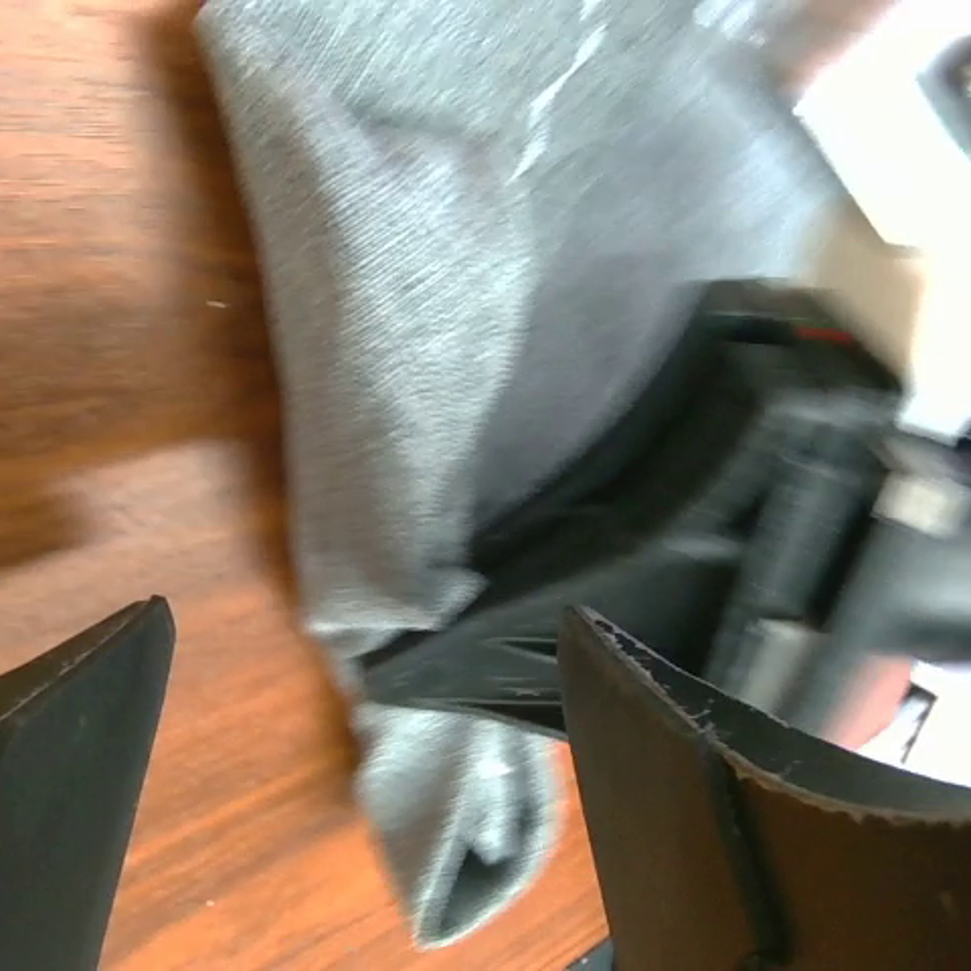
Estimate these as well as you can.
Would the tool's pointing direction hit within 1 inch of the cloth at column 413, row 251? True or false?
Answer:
False
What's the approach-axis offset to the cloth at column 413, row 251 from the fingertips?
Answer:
4.8 centimeters.
